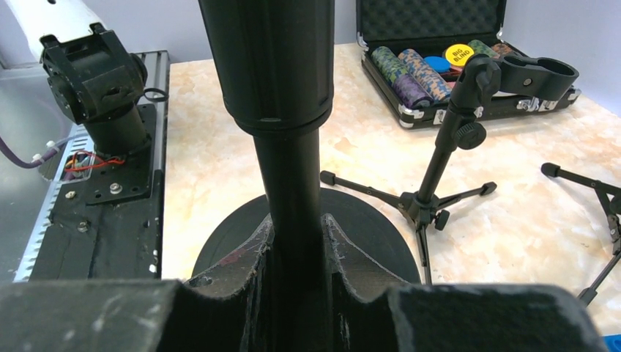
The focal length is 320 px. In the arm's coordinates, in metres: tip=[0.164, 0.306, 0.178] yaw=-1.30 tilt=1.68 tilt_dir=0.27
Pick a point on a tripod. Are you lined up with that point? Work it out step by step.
Tripod: at (606, 190)
Spot straight below the gripper: (299, 347)
Gap right in the picture ≈ 0.332 m
Gap up in the picture ≈ 0.145 m
Picture right, in the arm's axes = (cos(yaw), sin(yaw)) = (cos(-1.30), sin(-1.30)) = (0.267, -0.964)
Picture up, in the arm's axes = (-sin(yaw), cos(yaw)) = (0.964, 0.267)
Move = gap right * picture right + gap up * picture up = 0.332 * (0.267, -0.964) + 0.145 * (0.964, 0.267) = (0.228, -0.281) m
Goal = tip + move = (0.164, 0.306) + (0.228, -0.281) = (0.392, 0.025) m
Distance to move = sqrt(0.228^2 + (-0.281)^2) = 0.362 m
Lined up (within 0.02 m)? 0.362 >= 0.02, so no
